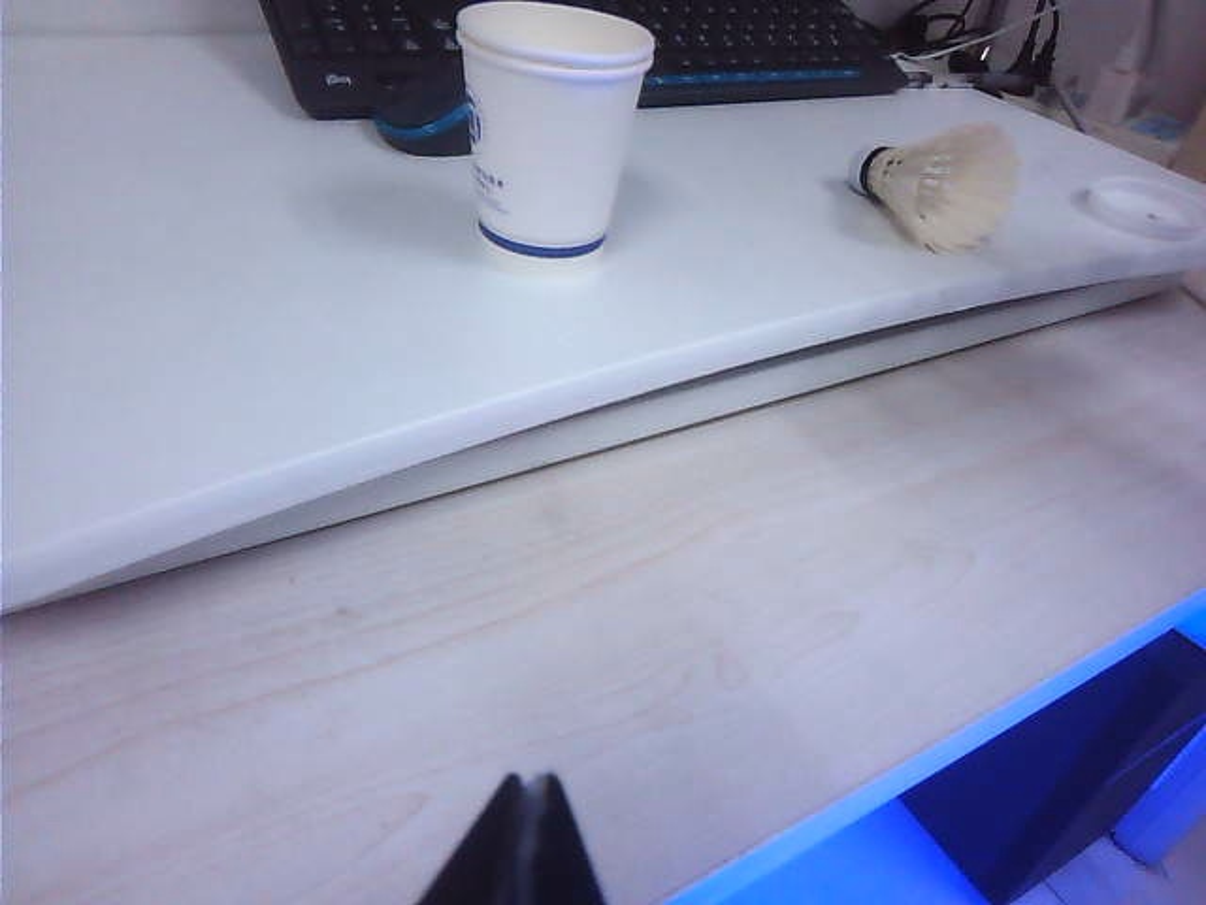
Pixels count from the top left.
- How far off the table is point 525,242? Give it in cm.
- 1.6 centimetres
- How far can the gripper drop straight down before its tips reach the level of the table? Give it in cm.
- 7.9 centimetres
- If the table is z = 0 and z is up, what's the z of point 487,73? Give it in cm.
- 7.9 centimetres
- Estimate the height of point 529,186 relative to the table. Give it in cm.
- 4.1 centimetres
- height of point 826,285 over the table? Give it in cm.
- 0.0 centimetres
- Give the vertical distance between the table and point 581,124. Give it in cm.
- 6.6 centimetres
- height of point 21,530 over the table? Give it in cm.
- 0.0 centimetres
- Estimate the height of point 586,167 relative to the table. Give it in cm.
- 4.9 centimetres
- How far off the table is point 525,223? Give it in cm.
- 2.4 centimetres
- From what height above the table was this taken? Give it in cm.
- 16.9 centimetres
